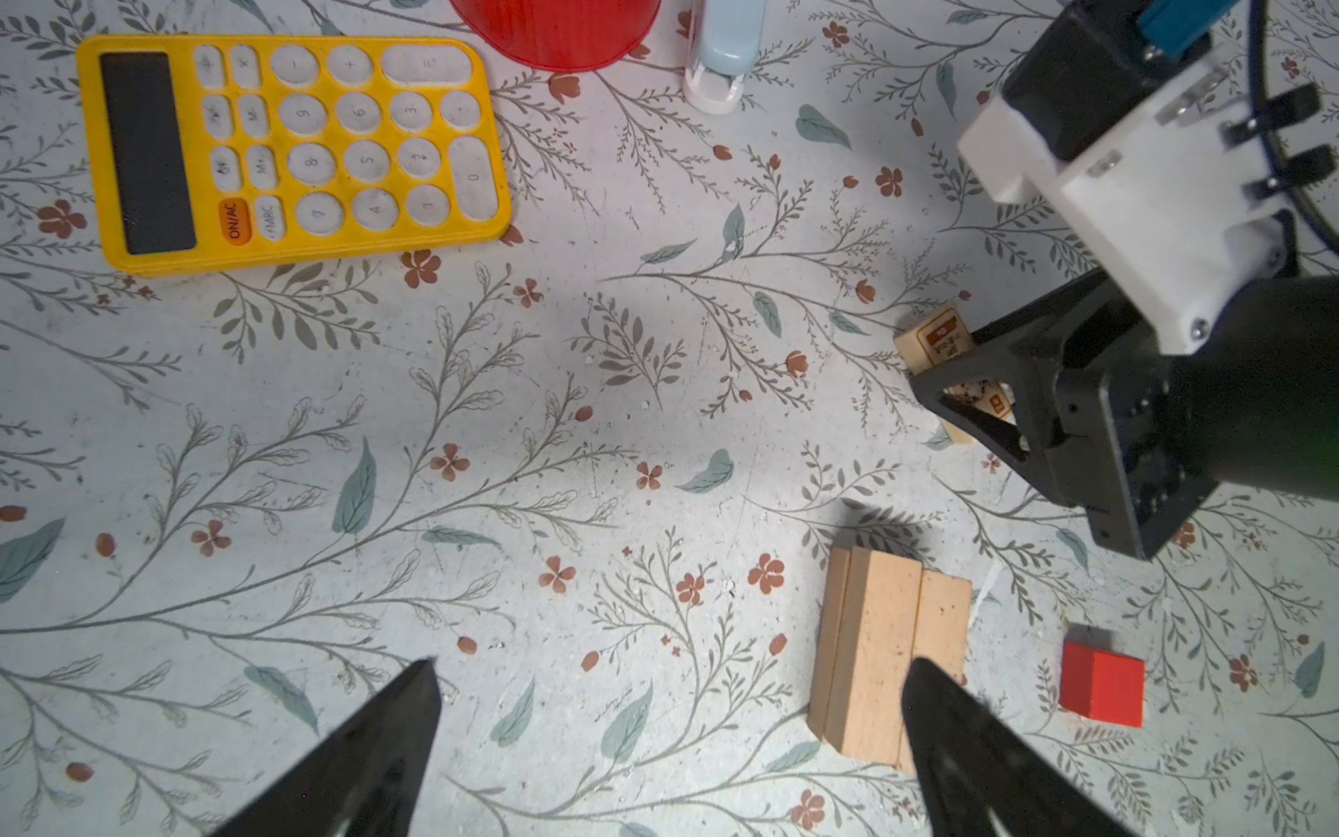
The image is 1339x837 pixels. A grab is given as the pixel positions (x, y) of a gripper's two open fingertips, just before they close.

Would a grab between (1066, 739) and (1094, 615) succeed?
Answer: Yes

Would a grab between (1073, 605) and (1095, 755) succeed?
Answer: Yes

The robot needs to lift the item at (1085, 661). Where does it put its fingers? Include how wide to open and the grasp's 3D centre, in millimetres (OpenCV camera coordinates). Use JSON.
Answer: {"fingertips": [[1086, 739], [1096, 621]], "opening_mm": 53, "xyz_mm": [212, 122, 235]}

